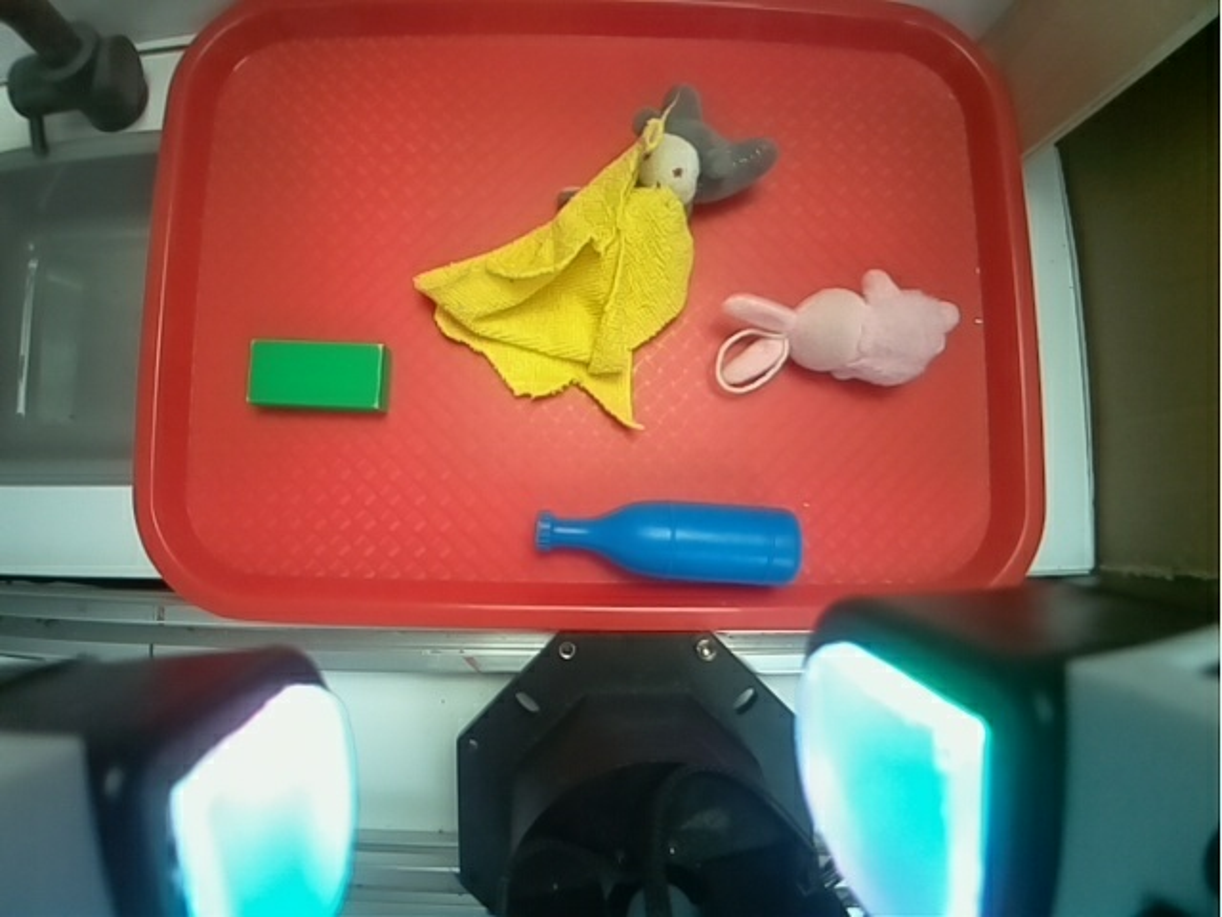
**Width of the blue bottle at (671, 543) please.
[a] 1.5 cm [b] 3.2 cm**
b

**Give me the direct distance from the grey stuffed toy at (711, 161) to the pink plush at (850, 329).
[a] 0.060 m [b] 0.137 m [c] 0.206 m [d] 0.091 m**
d

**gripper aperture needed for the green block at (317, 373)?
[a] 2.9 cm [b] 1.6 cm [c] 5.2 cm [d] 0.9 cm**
a

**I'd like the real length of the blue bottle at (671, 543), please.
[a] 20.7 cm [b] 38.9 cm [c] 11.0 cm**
c

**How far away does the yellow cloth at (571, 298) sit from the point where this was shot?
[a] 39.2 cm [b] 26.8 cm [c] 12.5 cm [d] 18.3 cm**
b

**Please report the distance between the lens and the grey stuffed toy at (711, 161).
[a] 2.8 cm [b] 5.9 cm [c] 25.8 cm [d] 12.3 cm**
c

